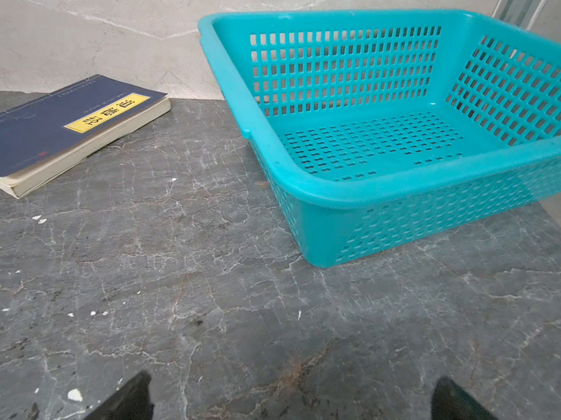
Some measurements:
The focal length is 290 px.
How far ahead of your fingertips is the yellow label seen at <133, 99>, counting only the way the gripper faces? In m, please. 0.311 meters
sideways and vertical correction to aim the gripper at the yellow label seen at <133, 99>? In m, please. 0.187 meters left, 0.060 meters up
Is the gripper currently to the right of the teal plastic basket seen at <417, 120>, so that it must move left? No
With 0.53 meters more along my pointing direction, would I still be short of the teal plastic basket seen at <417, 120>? No
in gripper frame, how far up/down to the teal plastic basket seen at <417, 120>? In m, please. 0.033 meters up
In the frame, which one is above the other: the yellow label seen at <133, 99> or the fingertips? The yellow label seen at <133, 99>
